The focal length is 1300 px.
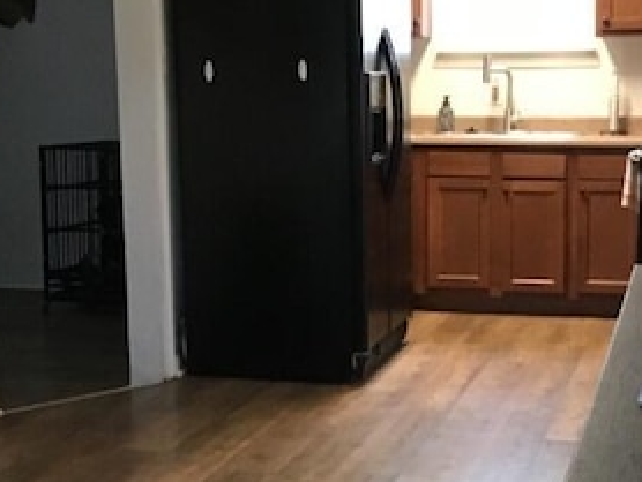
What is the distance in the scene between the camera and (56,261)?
733 cm

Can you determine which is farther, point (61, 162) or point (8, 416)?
point (61, 162)

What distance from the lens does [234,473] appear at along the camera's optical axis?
3.90m

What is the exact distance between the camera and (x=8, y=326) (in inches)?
252

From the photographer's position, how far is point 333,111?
4.89m

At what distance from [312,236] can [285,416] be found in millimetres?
768

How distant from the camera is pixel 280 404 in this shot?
4.73m

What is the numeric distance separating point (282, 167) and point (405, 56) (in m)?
0.94

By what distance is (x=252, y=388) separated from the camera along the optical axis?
4982 mm

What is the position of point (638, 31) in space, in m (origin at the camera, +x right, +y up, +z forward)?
(1.58, 1.05, 6.41)

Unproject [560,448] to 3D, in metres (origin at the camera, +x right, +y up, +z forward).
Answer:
(0.76, -0.66, 4.09)

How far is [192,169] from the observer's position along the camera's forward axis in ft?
16.7

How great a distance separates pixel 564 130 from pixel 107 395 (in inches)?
120

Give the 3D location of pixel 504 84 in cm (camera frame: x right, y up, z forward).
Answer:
(98, 84, 691)

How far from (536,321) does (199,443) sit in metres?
2.50

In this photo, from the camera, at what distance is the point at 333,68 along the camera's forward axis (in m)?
4.86

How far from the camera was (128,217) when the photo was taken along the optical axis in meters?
5.13

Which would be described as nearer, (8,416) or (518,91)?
(8,416)

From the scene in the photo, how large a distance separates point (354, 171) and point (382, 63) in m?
0.52

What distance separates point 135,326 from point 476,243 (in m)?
1.98

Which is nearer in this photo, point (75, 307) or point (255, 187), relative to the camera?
point (255, 187)

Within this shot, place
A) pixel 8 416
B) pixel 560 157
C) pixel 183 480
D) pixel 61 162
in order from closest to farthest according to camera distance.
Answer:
1. pixel 183 480
2. pixel 8 416
3. pixel 560 157
4. pixel 61 162

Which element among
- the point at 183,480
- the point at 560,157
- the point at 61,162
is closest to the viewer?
the point at 183,480
